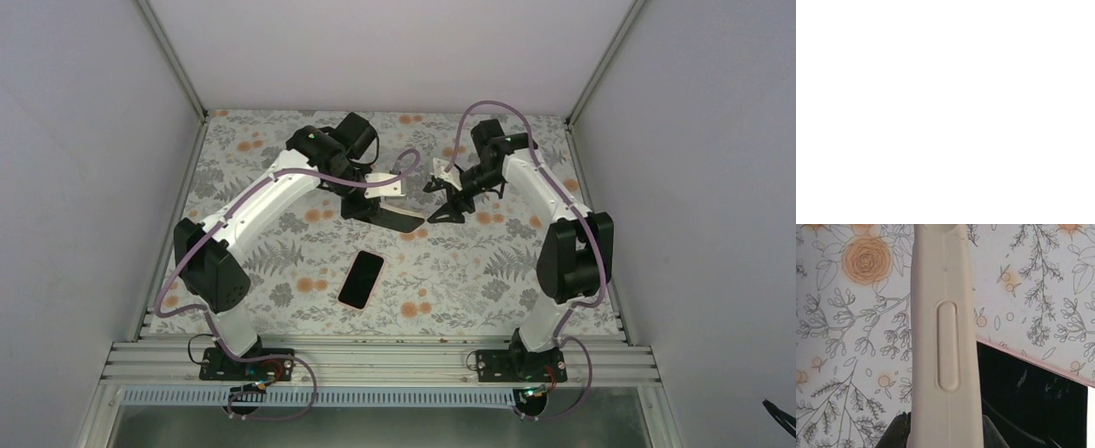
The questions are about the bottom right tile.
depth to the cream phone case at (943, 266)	7.8 cm
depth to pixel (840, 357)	29.6 cm
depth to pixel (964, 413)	6.9 cm
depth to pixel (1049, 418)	29.4 cm
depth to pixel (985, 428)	8.3 cm
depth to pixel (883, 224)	29.1 cm
